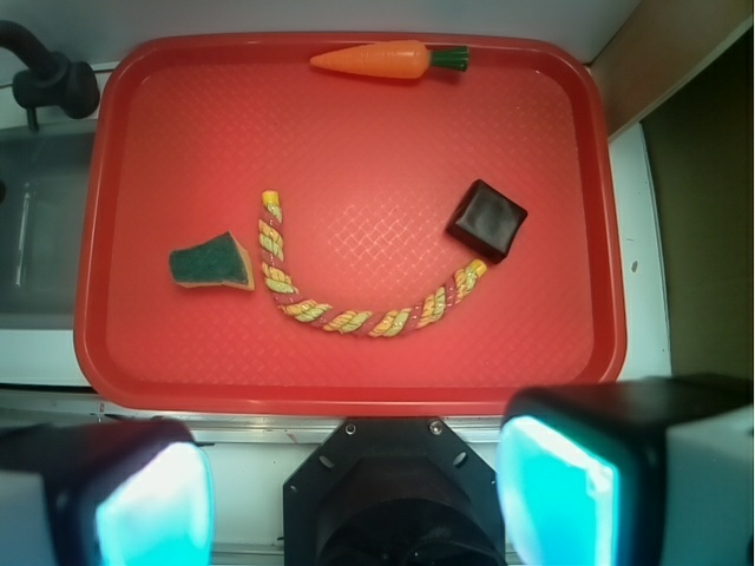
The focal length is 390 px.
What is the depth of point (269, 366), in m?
0.28
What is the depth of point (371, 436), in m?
0.27
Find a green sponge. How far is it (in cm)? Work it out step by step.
Location: (210, 261)
Edges: (175, 282), (248, 258)
Size in pixels = √((248 − 175)² + (282 − 258)²) = 77 px
Physical size ≈ 5.2 cm
Distance = focal length × physical size ÷ size in pixels = 390 × 5.2 ÷ 77 = 26.3 cm
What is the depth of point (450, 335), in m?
0.29
